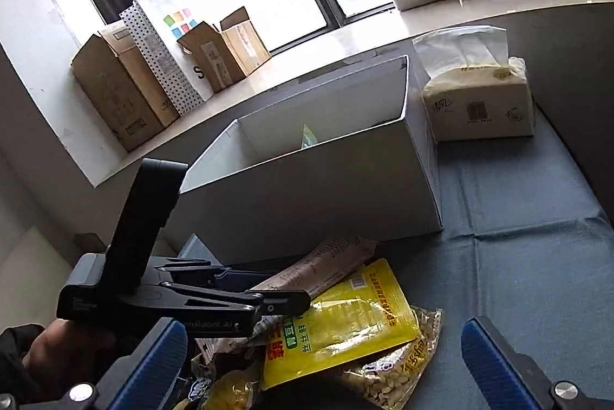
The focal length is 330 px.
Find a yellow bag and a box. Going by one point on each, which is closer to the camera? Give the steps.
Yellow bag: pixel (364, 315), depth ≈ 24.0 cm
Box: pixel (111, 71), depth ≈ 77.8 cm
Compare the depths: 24.0 < 77.8
Closer to the camera: yellow bag
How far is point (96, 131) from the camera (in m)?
0.90
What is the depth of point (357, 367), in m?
0.21
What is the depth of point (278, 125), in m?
0.50
